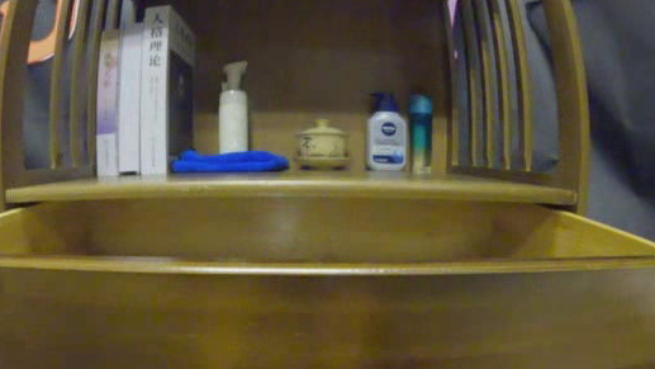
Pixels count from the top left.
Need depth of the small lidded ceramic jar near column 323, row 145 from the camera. 607 mm
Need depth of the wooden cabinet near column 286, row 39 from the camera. 668 mm
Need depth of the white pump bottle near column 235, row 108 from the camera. 616 mm
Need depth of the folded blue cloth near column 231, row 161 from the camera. 530 mm
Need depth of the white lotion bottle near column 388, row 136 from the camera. 651 mm
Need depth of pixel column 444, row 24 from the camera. 671 mm
